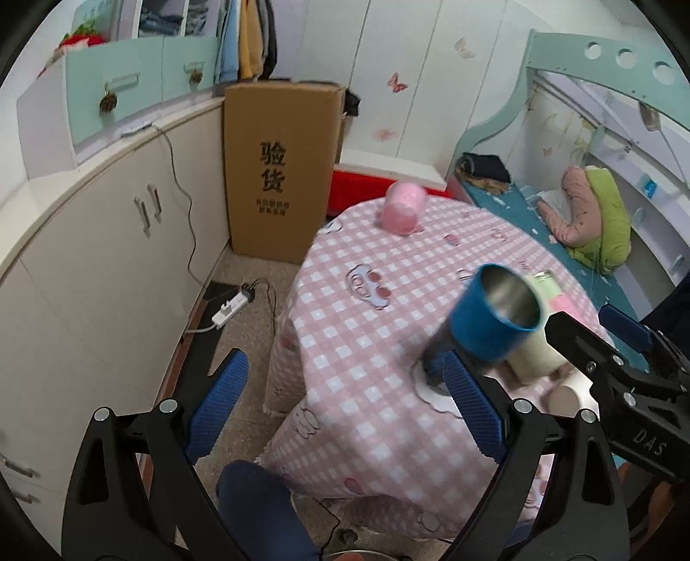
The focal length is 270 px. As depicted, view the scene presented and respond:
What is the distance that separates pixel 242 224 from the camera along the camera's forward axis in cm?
116.2

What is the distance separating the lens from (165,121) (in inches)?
21.19

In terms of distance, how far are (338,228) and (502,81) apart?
1726mm

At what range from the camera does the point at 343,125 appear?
1.239 meters

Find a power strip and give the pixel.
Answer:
(233, 304)

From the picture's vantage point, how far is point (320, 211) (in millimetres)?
1111

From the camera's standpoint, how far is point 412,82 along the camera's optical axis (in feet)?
4.040

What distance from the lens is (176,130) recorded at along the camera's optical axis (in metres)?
0.568

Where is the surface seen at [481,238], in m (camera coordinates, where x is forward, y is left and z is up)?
(0.434, -0.245, 0.071)

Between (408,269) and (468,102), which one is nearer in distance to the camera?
(408,269)

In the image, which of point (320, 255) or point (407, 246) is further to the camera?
point (407, 246)

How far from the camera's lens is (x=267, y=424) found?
30.26 inches

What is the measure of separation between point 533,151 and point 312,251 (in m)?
1.987

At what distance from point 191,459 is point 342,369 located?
17.9 cm

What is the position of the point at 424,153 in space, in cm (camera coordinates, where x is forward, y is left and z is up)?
(157.1, -51.7, 82.9)

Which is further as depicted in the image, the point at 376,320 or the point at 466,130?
the point at 466,130

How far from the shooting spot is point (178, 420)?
6.3cm

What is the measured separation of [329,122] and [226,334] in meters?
0.904
